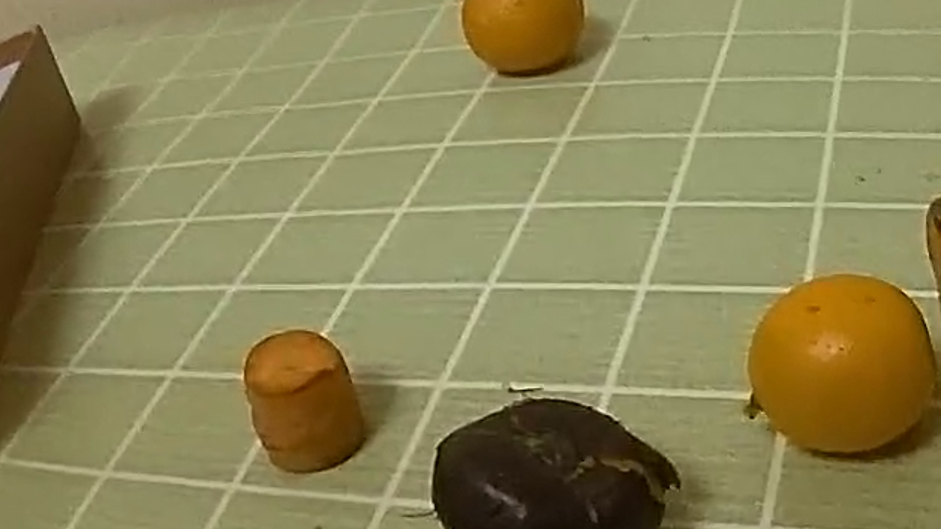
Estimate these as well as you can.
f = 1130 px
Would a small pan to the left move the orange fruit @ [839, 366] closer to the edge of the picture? Yes.
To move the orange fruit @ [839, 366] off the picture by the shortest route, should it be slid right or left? Right.
